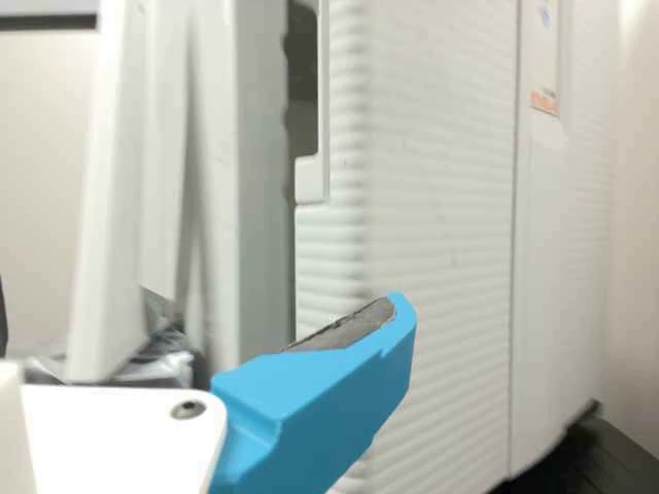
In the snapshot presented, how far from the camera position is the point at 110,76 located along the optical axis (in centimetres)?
27.2

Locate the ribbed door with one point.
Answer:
[439,247]

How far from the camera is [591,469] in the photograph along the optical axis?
364 mm

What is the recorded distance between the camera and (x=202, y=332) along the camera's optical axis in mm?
304

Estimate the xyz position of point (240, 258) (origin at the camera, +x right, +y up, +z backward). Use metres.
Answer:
(-0.056, -0.007, -0.270)

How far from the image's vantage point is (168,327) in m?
0.336

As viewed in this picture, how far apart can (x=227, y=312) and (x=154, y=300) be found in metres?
0.067

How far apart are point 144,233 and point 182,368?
96mm

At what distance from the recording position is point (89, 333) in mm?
242

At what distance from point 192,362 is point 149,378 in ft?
0.080

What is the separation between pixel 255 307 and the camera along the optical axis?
0.276m

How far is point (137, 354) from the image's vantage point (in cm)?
28.5

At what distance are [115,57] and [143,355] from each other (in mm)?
184

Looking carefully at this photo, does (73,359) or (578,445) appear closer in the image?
(73,359)

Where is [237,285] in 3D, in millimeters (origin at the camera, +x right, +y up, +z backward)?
(-58, -23, -269)

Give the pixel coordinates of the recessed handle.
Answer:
(310, 179)

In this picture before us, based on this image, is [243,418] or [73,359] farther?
[73,359]

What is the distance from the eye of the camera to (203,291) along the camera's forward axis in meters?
0.301
